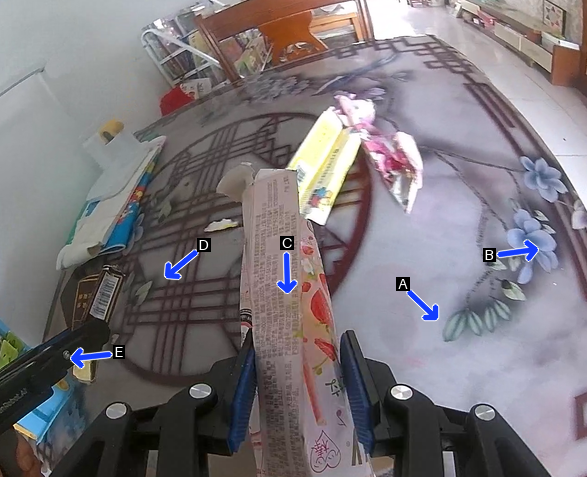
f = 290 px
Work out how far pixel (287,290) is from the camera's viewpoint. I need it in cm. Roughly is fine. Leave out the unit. 10
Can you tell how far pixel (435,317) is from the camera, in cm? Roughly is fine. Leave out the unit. 19
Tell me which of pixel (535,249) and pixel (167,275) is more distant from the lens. pixel (167,275)
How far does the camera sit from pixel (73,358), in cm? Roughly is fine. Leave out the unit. 12
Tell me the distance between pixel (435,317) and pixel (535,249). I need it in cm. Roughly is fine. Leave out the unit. 11
